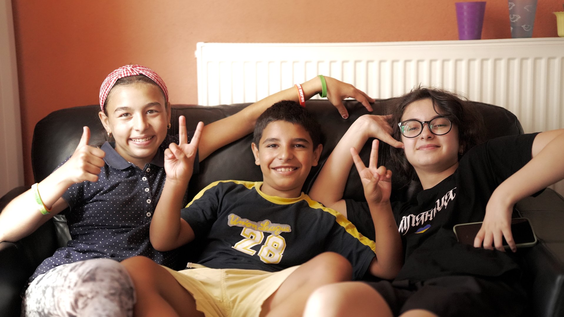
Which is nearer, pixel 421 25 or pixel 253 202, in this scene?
pixel 253 202

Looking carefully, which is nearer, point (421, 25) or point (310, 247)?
point (310, 247)

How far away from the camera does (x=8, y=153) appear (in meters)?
2.21

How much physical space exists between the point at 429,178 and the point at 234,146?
2.11 ft

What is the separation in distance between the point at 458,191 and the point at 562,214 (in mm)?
298

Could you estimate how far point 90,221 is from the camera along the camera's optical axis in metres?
1.36

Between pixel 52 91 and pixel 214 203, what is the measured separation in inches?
55.0

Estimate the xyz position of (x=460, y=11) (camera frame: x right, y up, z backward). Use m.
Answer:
(0.80, 0.66, -2.10)

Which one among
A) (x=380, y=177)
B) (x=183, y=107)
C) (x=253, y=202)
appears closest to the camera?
(x=380, y=177)

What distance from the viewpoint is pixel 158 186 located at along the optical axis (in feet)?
4.68

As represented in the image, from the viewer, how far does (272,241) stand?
52.0 inches

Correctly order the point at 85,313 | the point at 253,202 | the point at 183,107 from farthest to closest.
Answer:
1. the point at 183,107
2. the point at 253,202
3. the point at 85,313

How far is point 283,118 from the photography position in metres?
1.48

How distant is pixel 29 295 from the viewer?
42.8 inches

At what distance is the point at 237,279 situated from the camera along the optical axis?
3.94 ft

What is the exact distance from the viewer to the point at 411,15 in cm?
227

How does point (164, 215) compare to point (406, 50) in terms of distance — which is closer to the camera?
point (164, 215)

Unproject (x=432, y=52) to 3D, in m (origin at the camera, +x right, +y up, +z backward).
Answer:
(0.70, 0.49, -2.17)

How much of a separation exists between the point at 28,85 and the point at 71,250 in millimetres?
1351

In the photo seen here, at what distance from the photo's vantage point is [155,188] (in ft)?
4.64

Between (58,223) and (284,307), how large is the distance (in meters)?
0.83

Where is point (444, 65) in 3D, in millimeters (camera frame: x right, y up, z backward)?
(761, 436, -2195)

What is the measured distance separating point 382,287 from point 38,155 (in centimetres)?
118
